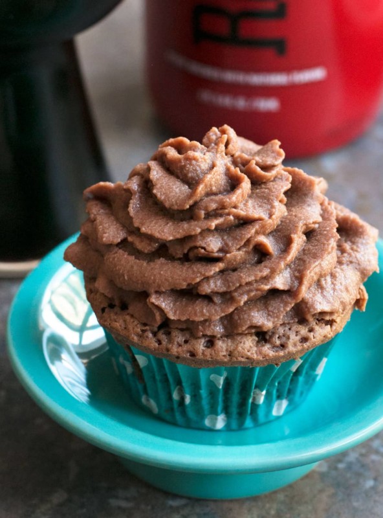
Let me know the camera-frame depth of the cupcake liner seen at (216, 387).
About 0.289m
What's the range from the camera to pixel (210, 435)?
About 0.302m
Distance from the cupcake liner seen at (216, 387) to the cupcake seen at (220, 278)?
About 0.034m
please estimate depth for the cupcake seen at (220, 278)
About 0.272m
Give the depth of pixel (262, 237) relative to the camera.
About 0.274m
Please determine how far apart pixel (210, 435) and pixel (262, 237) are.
About 0.063m
